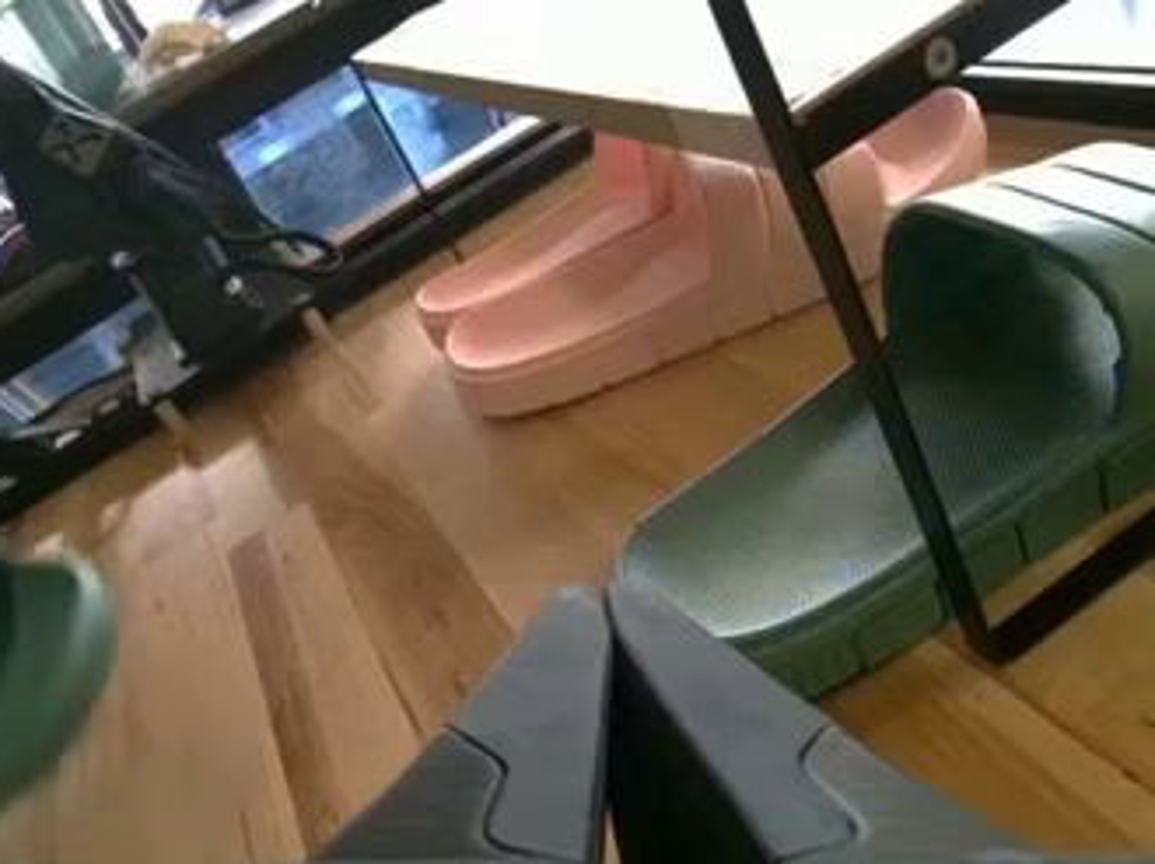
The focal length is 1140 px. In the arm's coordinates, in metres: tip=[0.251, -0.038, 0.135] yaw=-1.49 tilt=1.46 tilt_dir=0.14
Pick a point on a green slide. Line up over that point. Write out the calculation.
Green slide: at (1132, 292)
Where the gripper would land: below the picture
Error right in the picture ~ 0.112 m
Error up in the picture ~ 0.167 m
Picture right, in the arm's axes = (cos(yaw), sin(yaw)) = (cos(-1.49), sin(-1.49)) = (0.081, -0.997)
Picture up, in the arm's axes = (-sin(yaw), cos(yaw)) = (0.997, 0.081)
Move = error right * picture right + error up * picture up = 0.112 * (0.081, -0.997) + 0.167 * (0.997, 0.081) = (0.176, -0.098) m
Target = tip + move = (0.251, -0.038) + (0.176, -0.098) = (0.427, -0.136) m
Distance to move = sqrt(0.176**2 + (-0.098)**2) = 0.201 m
Already lined up (within 0.02 m)? 0.201 >= 0.02, so no
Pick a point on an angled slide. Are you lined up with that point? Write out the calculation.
Angled slide: at (642, 295)
Where the gripper would land: below the picture
Error right in the picture ~ -0.004 m
Error up in the picture ~ 0.364 m
Picture right, in the arm's axes = (cos(yaw), sin(yaw)) = (cos(-1.49), sin(-1.49)) = (0.081, -0.997)
Picture up, in the arm's axes = (-sin(yaw), cos(yaw)) = (0.997, 0.081)
Move = error right * picture right + error up * picture up = -0.004 * (0.081, -0.997) + 0.364 * (0.997, 0.081) = (0.363, 0.033) m
Target = tip + move = (0.251, -0.038) + (0.363, 0.033) = (0.614, -0.005) m
Distance to move = sqrt(0.363**2 + 0.033**2) = 0.364 m
Lined up (within 0.02 m)? 0.364 >= 0.02, so no
